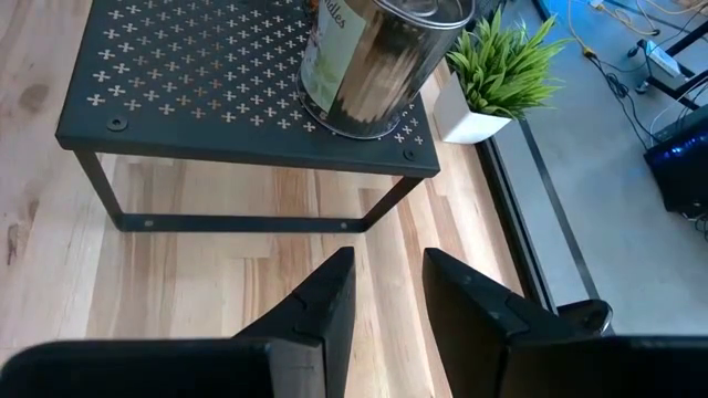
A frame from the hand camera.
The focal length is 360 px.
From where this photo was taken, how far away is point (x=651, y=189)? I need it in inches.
89.0 in.
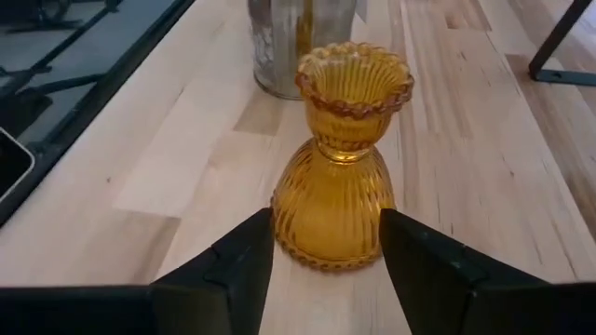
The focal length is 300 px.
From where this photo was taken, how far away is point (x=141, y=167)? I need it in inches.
7.5 in.
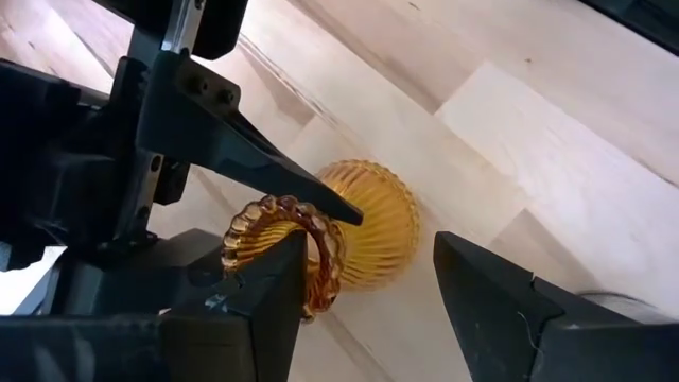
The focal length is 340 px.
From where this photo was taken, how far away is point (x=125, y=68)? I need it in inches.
4.6 in.
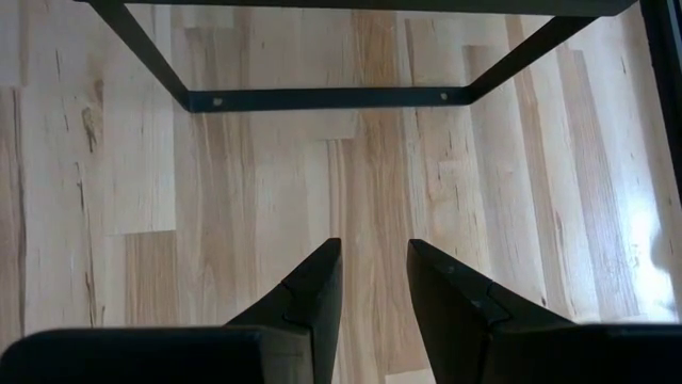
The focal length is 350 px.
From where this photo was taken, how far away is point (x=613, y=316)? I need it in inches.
10.7 in.
